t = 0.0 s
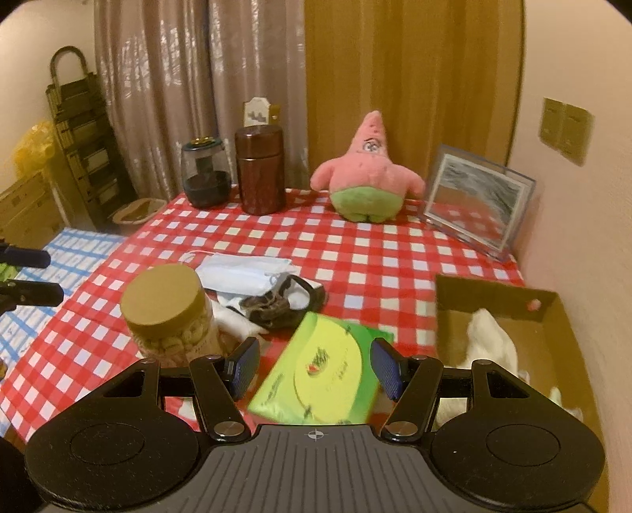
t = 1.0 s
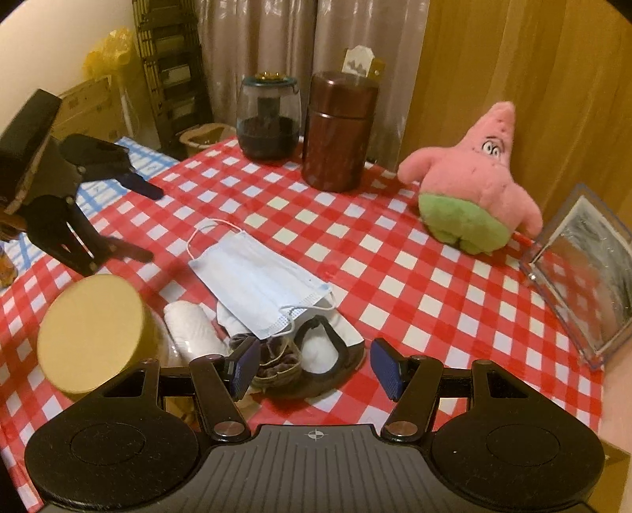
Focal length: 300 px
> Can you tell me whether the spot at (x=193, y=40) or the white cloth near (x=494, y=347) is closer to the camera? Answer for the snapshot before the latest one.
white cloth near (x=494, y=347)
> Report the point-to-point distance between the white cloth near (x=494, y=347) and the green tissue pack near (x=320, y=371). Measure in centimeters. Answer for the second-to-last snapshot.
17.7
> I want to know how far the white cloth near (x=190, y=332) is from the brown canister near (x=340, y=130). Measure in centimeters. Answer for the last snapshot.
35.0
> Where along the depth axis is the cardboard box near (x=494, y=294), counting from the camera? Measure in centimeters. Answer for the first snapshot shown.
37.0
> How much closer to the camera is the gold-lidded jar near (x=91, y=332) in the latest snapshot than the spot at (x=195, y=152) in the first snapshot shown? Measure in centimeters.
46.9
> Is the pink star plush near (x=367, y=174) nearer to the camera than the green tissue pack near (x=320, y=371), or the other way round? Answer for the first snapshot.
green tissue pack
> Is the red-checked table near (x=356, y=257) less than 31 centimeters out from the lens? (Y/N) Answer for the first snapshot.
N.
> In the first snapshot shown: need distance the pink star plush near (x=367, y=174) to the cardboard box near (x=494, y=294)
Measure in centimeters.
32.6
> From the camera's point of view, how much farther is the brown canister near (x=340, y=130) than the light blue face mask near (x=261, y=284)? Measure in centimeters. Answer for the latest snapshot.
10.9
